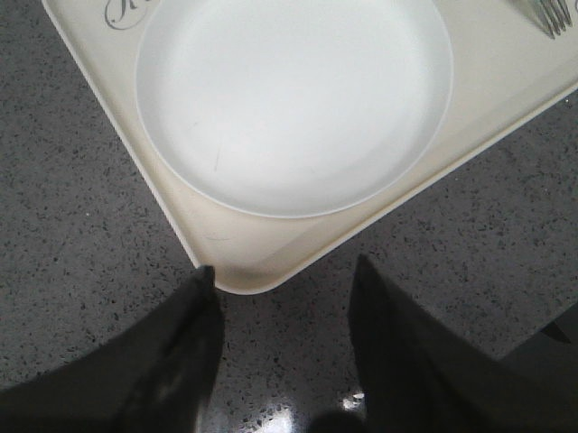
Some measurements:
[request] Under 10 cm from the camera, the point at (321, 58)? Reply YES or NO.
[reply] NO
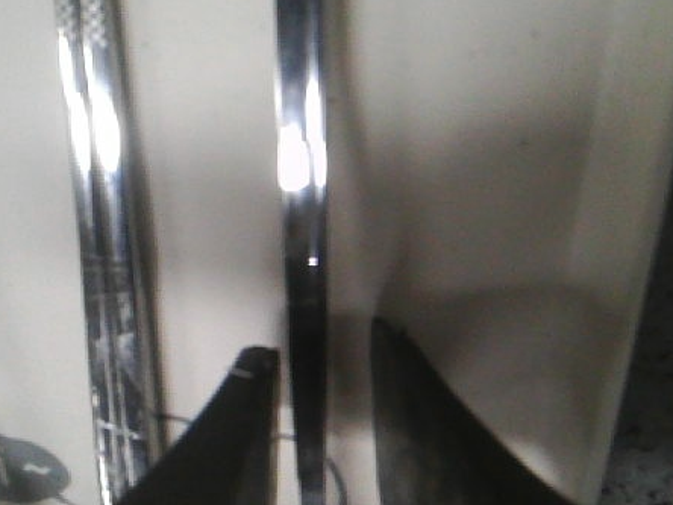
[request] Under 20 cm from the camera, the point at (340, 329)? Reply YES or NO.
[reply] YES
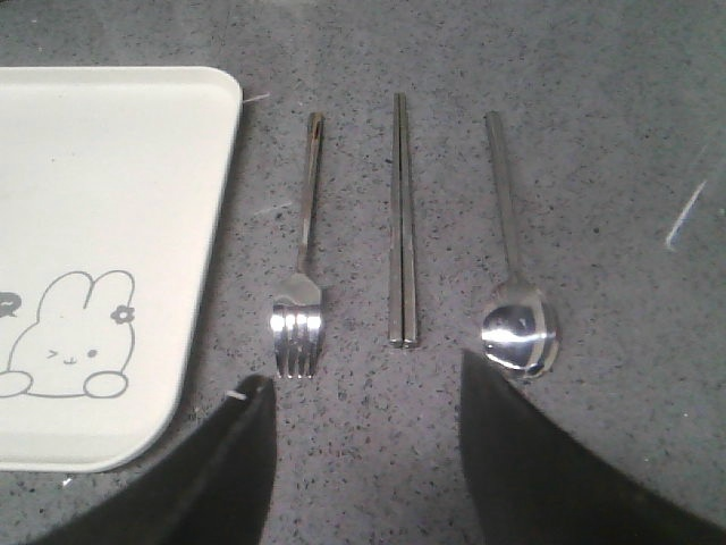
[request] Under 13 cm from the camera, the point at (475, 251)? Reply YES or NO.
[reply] NO
